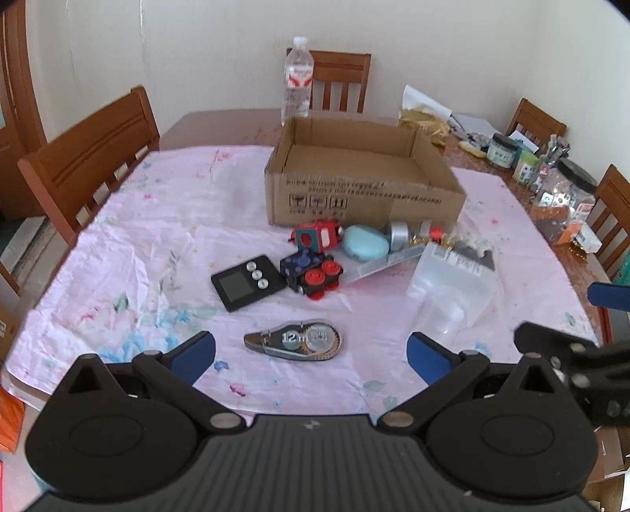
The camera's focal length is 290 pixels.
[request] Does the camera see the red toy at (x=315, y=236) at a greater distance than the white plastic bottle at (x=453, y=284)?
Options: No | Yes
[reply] Yes
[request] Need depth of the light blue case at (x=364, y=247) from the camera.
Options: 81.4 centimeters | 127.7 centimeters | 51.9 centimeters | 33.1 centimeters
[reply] 33.1 centimeters
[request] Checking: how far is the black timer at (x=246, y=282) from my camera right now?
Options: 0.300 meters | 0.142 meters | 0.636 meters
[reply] 0.300 meters
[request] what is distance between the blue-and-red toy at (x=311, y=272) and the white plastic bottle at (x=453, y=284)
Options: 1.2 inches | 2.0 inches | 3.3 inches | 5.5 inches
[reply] 5.5 inches
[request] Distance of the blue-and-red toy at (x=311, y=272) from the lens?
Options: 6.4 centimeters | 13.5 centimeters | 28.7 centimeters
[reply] 28.7 centimeters
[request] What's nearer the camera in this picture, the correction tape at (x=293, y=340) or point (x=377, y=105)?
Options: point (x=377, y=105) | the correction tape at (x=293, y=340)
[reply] the correction tape at (x=293, y=340)
